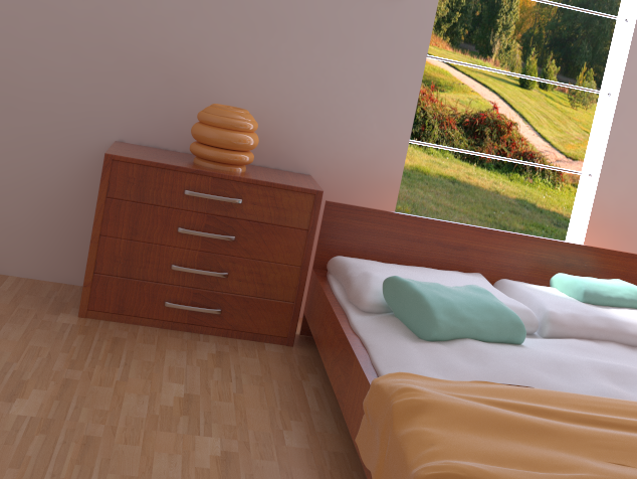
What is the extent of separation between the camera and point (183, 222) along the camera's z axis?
10.9 ft

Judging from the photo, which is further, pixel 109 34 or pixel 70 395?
pixel 109 34

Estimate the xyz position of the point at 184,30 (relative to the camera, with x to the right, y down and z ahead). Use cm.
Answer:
(-54, -84, 358)

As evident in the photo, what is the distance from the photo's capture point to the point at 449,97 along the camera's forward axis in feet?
19.4

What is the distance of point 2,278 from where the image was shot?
3.65m

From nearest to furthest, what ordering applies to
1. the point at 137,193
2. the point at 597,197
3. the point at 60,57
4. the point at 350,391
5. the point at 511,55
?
1. the point at 350,391
2. the point at 137,193
3. the point at 60,57
4. the point at 597,197
5. the point at 511,55

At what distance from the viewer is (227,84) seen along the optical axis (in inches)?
143

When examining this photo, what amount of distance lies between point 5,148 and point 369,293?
1623mm

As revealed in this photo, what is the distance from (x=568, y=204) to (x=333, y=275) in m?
3.14

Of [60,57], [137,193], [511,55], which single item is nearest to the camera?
[137,193]

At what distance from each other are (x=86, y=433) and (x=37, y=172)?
150 cm

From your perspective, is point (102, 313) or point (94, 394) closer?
point (94, 394)

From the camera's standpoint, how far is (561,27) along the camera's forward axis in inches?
230

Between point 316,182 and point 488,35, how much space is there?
2774mm

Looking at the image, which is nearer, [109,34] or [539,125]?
[109,34]

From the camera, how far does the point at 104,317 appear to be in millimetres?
3373

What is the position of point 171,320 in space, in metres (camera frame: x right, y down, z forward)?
(-0.55, 0.30, 3.41)

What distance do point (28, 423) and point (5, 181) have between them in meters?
1.46

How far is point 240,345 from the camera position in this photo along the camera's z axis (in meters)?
3.39

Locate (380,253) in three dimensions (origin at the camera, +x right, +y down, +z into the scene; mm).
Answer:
(252, 54, 3620)

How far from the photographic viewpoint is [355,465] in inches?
101

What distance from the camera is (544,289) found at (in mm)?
3527

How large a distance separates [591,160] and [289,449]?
220 cm
